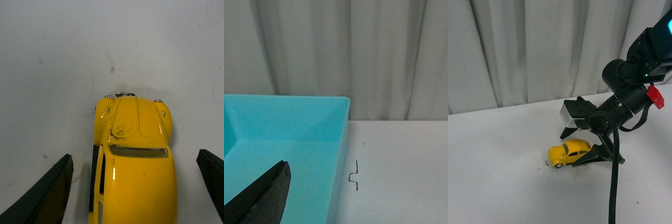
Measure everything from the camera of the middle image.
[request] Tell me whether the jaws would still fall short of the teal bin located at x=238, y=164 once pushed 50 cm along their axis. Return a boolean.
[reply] false
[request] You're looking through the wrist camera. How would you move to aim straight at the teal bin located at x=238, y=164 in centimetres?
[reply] left by 24.1 / down by 25.1
